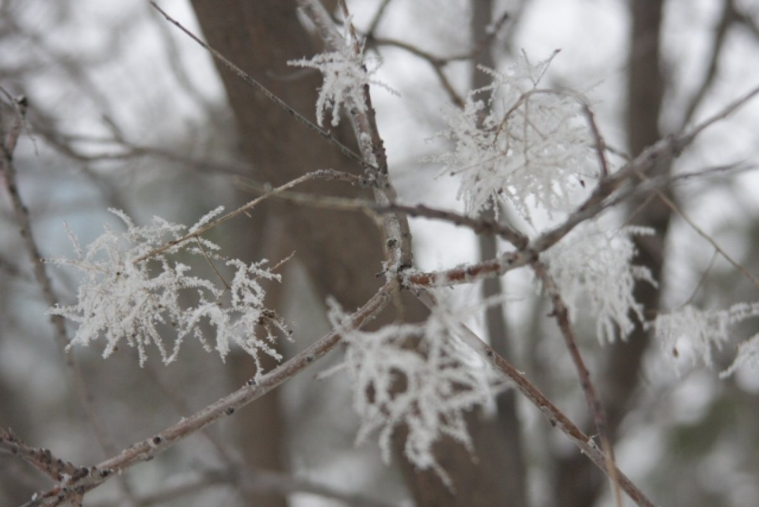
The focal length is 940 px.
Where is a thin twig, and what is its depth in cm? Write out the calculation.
Pixel: (401, 209)
Opposite edges: (240, 183), (527, 238)
Span in the image = √((527 − 240)² + (238 − 183)²) = 292 px
True span ≈ 9.9 cm
Distance = focal length × true span ÷ span in the image = 940 × 9.9 ÷ 292 = 31.9 cm
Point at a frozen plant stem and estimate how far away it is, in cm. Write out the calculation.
Pixel: (238, 212)
Opposite edges: (134, 260), (329, 171)
Span in the image = √((329 − 134)² + (260 − 171)²) = 214 px
True span ≈ 8.2 cm
Distance = focal length × true span ÷ span in the image = 940 × 8.2 ÷ 214 = 36.0 cm
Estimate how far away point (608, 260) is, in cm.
45.4
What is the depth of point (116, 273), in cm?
38.2
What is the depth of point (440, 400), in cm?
33.0
